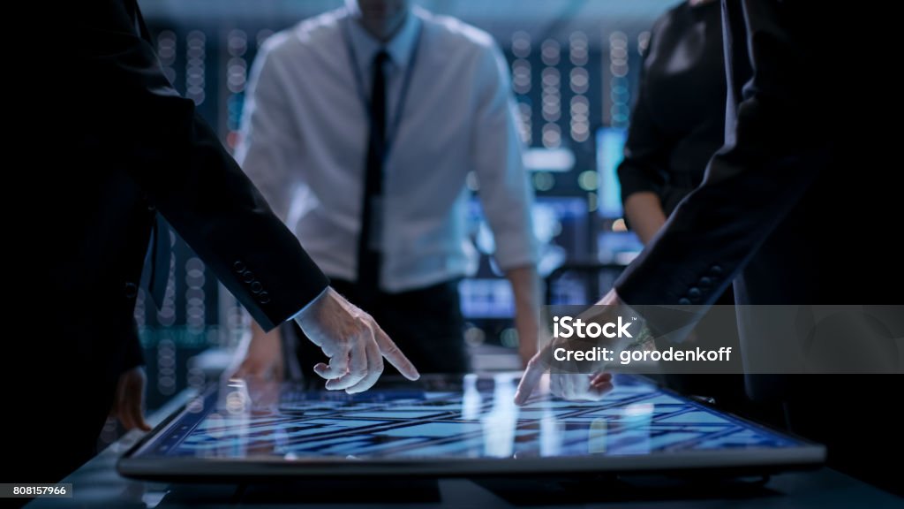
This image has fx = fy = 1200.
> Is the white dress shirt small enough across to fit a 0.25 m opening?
no
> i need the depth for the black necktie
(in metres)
approximately 2.26 m
